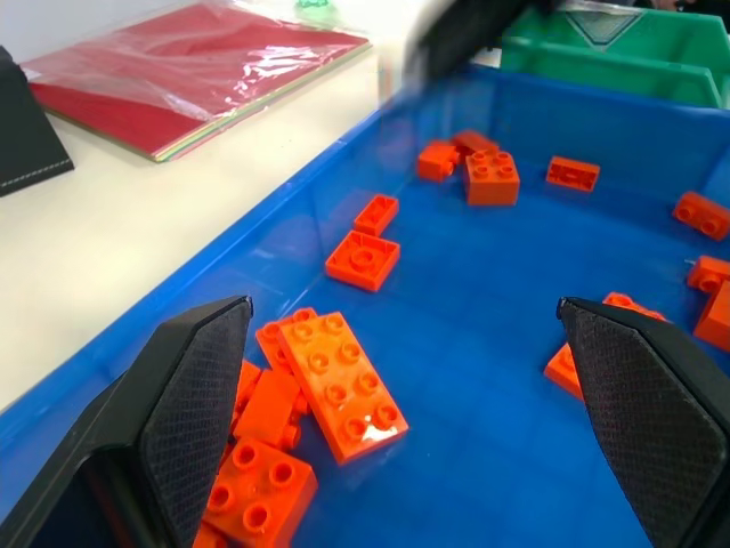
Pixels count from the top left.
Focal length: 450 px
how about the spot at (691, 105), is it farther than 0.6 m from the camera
No.
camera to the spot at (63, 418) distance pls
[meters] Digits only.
0.142
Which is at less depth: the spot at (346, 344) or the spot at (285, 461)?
spot at (285, 461)
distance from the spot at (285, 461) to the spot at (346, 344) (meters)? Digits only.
0.054
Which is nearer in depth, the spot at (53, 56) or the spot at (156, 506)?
spot at (156, 506)
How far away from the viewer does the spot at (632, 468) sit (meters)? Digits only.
0.075
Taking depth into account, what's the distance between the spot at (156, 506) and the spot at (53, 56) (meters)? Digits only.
0.552
